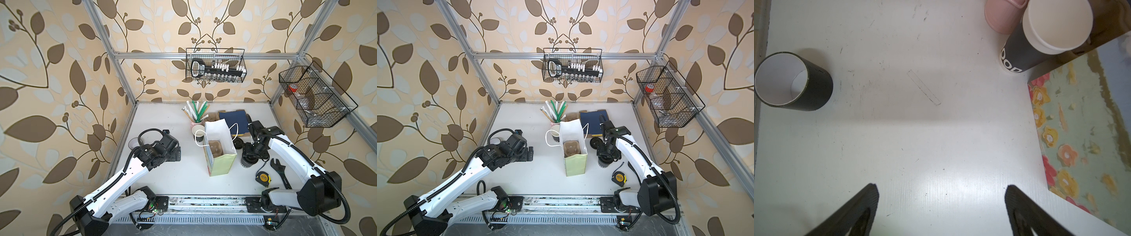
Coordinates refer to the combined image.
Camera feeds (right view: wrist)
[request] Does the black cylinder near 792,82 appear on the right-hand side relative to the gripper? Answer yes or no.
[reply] No.
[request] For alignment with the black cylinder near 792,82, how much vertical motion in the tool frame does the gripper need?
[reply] 31 mm up.
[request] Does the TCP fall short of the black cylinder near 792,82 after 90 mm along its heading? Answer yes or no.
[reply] Yes.
